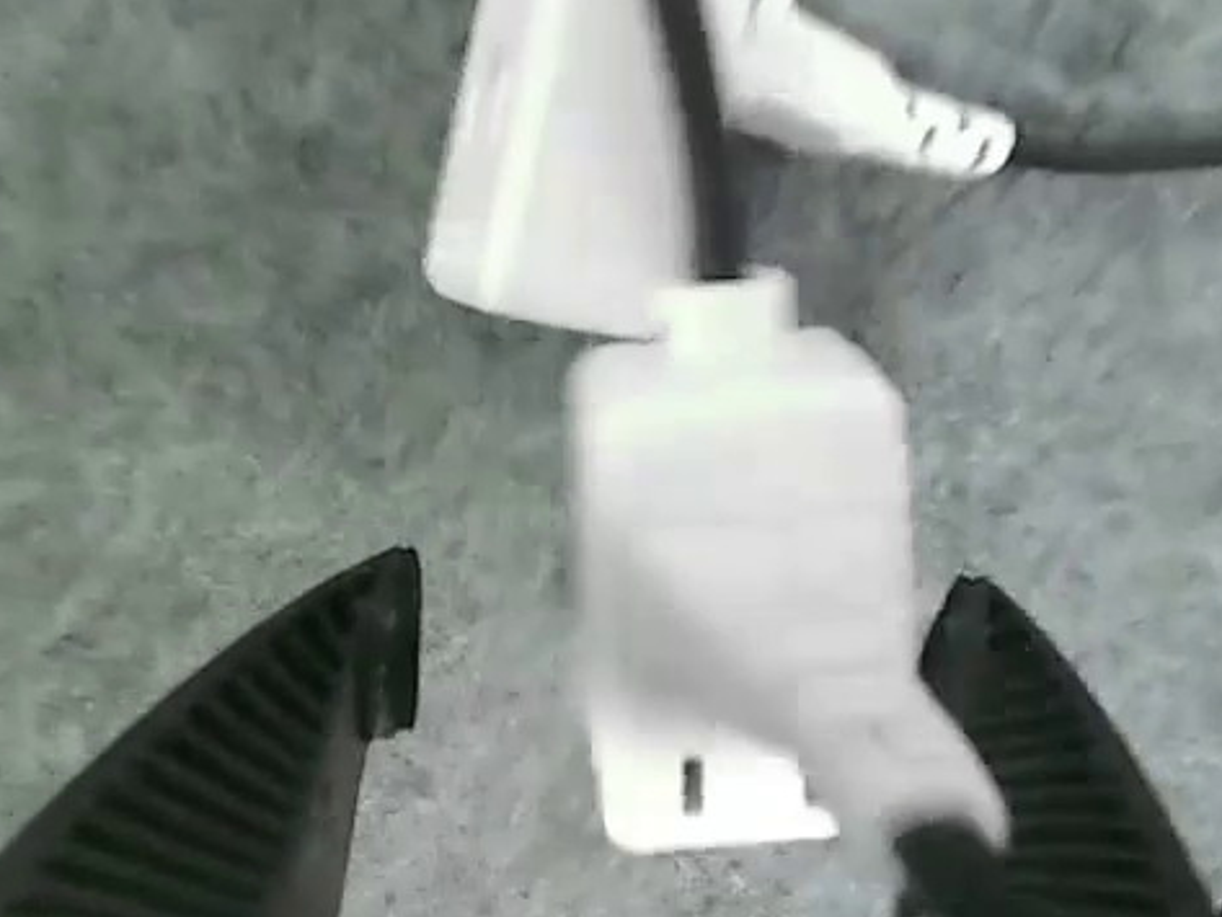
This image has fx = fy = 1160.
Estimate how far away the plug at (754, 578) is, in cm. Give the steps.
Actual span ~ 3.2 cm
Edge pixels: (581, 609), (909, 551)
Span in pixels = sqrt((909 - 581)**2 + (609 - 551)**2) = 333 px
Distance = focal length * actual span / span in pixels = 1160 * 3.2 / 333 = 11.1 cm
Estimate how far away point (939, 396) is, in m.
0.147
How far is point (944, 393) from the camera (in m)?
0.147
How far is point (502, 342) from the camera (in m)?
0.140
